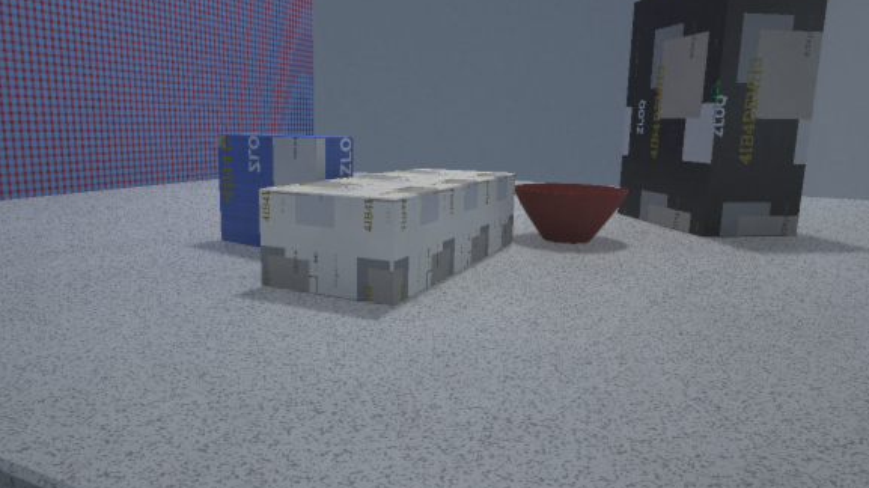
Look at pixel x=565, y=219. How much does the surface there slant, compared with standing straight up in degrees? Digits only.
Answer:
33
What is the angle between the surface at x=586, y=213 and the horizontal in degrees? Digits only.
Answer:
58
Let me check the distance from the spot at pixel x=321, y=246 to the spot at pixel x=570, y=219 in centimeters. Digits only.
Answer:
22
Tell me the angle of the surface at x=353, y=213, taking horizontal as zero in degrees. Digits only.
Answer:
90
